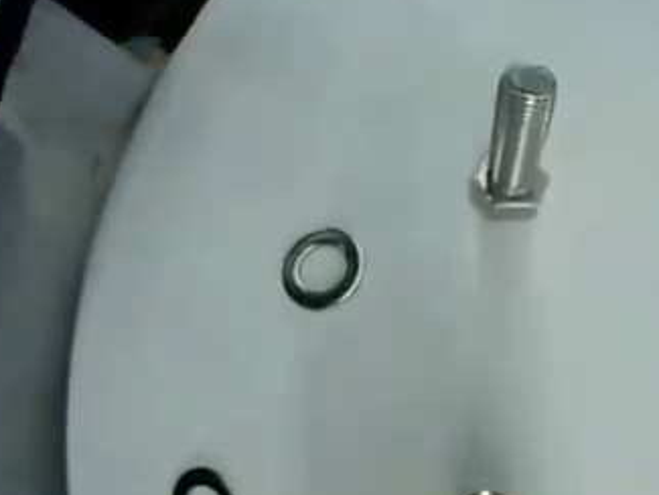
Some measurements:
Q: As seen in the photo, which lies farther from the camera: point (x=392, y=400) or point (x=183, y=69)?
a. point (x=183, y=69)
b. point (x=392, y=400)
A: a.
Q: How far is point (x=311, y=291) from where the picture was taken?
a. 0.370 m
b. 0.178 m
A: b.
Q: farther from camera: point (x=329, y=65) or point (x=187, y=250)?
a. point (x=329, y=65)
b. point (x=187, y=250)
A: a.
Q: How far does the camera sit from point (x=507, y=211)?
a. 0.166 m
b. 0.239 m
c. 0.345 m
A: a.
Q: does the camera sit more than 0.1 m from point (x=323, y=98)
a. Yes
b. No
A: a.
